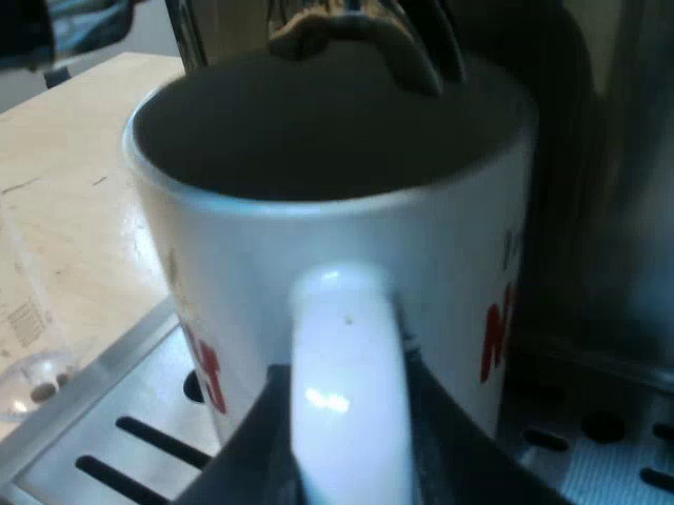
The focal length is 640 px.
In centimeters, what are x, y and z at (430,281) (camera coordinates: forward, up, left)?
(12.0, -0.3, -1.6)

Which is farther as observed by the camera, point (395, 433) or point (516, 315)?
point (516, 315)

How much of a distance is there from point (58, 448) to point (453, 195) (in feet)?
0.47

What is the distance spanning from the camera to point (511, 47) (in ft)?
0.50

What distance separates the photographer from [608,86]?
5.76 inches

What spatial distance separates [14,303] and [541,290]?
199mm

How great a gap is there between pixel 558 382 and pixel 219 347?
0.10 m

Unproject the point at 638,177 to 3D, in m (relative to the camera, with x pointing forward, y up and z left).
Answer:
(0.155, 0.021, -0.070)

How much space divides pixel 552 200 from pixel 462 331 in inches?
2.29

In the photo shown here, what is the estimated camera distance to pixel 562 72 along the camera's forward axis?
14.9 centimetres

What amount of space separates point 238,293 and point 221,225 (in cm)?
1.4

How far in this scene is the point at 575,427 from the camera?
17.5 cm

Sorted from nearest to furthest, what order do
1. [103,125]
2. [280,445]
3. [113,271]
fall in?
[280,445] → [113,271] → [103,125]

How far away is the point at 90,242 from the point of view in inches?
14.99

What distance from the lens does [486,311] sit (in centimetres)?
13.6

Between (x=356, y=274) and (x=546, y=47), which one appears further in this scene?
(x=546, y=47)

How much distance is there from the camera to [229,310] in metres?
0.12

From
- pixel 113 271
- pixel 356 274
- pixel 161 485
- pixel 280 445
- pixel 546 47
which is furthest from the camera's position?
pixel 113 271

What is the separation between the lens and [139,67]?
24.26 inches

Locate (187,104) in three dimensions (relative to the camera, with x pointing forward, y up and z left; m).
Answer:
(0.148, 0.037, 0.036)

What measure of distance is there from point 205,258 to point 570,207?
10.0 centimetres

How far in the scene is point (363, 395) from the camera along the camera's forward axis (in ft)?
0.29

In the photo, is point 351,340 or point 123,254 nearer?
point 351,340
